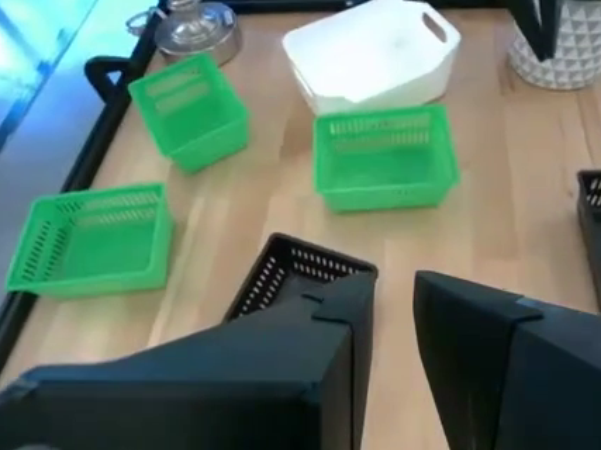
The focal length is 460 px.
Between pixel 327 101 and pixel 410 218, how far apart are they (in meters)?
0.177

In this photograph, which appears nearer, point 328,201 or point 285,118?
point 328,201

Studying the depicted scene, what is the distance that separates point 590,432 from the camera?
0.045 metres

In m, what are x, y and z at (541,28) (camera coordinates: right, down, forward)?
(0.178, -0.146, 0.317)

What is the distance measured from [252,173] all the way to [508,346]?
0.538 metres

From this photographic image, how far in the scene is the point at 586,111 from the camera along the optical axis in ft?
1.795

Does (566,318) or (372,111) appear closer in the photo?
(566,318)

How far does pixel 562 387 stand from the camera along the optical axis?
49 mm

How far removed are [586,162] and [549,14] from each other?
265 millimetres

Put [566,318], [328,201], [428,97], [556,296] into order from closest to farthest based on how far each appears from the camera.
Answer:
[566,318] < [556,296] < [328,201] < [428,97]

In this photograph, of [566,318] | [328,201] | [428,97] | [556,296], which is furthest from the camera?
[428,97]

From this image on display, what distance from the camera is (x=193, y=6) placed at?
2.293 feet

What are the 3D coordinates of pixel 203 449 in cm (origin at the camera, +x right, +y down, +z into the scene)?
(-0.8, 2.0, 4.1)

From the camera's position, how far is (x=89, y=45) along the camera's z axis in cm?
222.7

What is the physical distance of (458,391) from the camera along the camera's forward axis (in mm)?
78

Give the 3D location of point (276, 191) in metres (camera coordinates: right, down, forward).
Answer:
(-0.028, -0.040, 0.562)

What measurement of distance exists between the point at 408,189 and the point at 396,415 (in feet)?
0.738

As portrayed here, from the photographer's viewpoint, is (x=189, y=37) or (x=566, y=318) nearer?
(x=566, y=318)

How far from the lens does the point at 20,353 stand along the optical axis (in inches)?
19.72

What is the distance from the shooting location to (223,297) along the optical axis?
494mm

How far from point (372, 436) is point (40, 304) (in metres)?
0.385

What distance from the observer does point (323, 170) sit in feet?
1.737

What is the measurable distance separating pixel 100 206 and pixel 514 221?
1.565ft
